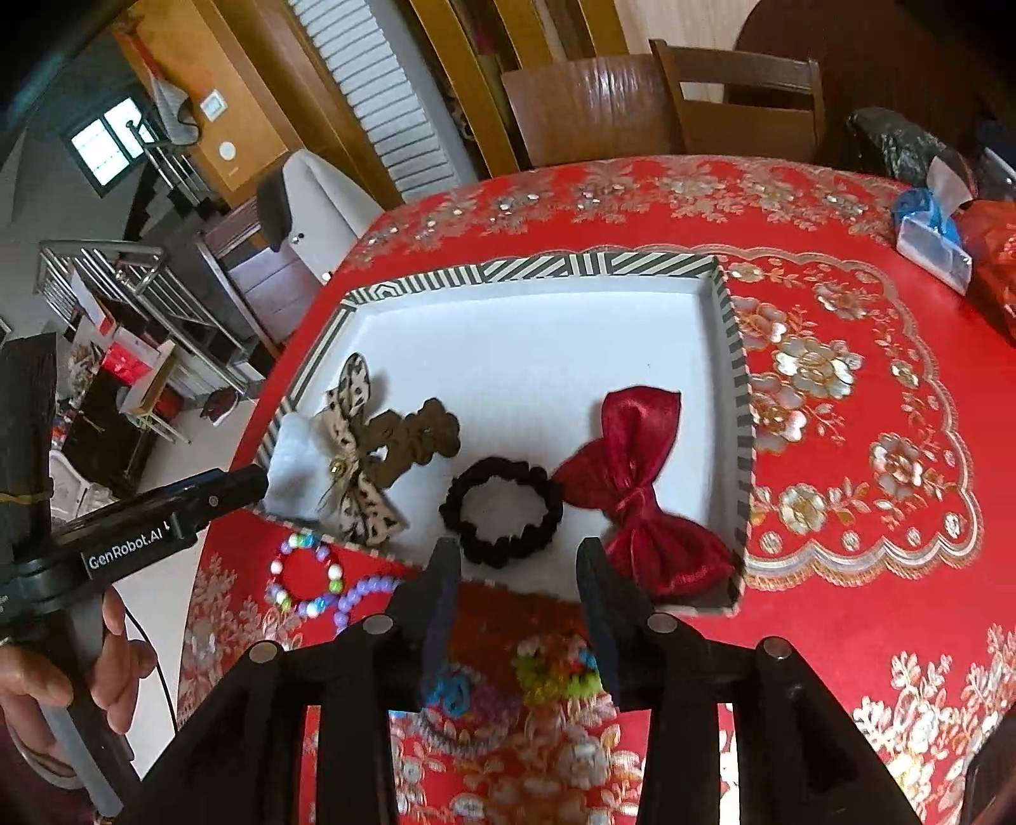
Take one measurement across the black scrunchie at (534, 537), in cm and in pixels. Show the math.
Actual span: about 5.8 cm
Opposite edges: (475, 464), (532, 553)
Span in pixels = sqrt((532 - 475)^2 + (553 - 464)^2) = 106 px
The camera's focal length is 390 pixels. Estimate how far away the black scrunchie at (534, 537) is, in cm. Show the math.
Distance = focal length * actual span / span in pixels = 390 * 5.8 / 106 = 21.3 cm
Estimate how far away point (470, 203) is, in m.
0.45
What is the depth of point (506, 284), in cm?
29.5
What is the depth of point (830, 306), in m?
0.21
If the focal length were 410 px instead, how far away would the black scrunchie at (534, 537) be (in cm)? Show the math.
Distance = focal length * actual span / span in pixels = 410 * 5.8 / 106 = 22.4 cm
